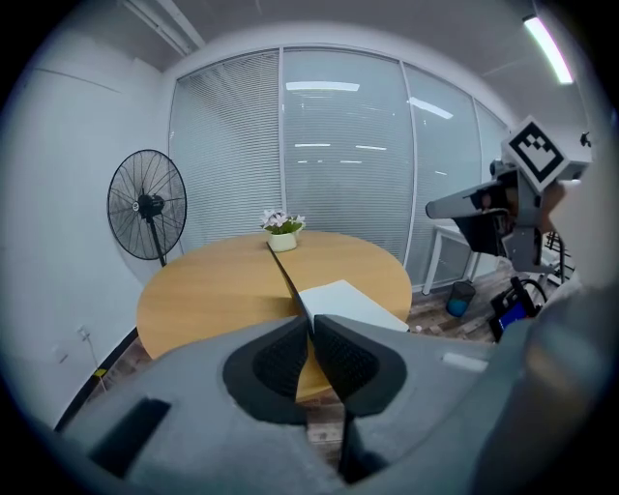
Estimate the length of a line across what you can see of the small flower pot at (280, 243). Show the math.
Physical span: about 12.2 cm
Opposite edges: (269, 243), (296, 241)
Apparent span = sqrt((296 - 269)^2 + (243 - 241)^2) = 27 px
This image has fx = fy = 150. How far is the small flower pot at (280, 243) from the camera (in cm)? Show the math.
Depth = focal length * physical span / apparent span = 150 * 12.2 / 27 = 67.8 cm
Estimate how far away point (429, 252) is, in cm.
125.5
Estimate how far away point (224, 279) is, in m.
0.410
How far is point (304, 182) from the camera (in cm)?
104.5
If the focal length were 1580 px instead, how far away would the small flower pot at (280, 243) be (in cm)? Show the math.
Depth = focal length * physical span / apparent span = 1580 * 12.2 / 27 = 713.9 cm
